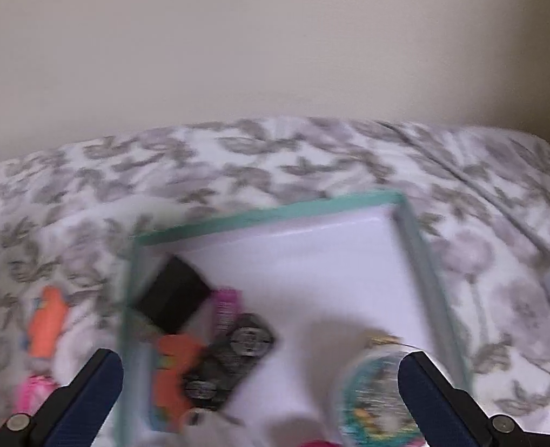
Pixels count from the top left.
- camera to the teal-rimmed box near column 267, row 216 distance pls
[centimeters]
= 26.6
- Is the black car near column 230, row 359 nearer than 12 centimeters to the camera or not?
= no
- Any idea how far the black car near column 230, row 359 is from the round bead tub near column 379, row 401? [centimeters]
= 9.0
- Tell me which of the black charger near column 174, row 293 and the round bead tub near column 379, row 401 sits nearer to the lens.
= round bead tub
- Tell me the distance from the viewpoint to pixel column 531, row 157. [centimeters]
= 30.9
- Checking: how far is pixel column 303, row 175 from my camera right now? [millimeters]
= 322
